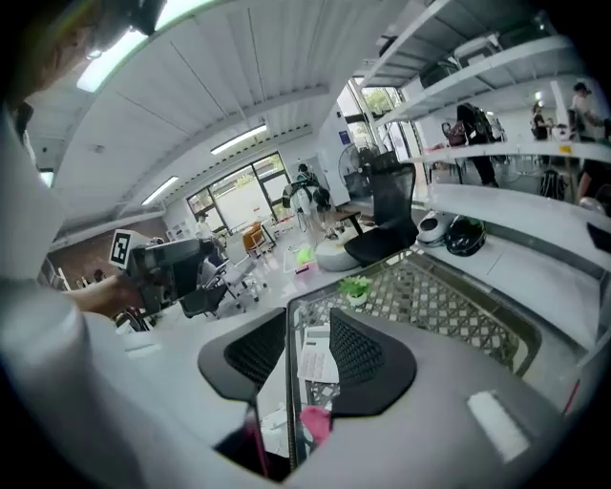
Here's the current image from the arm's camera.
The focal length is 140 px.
closest between point (320, 251) and point (378, 194): point (378, 194)
extra camera distance point (291, 230) compared to point (281, 260): 5 feet
point (243, 217)/point (437, 196) closer to camera: point (437, 196)
range to point (255, 161): 13 feet
point-to-point distance point (320, 251)–point (437, 196): 5 feet
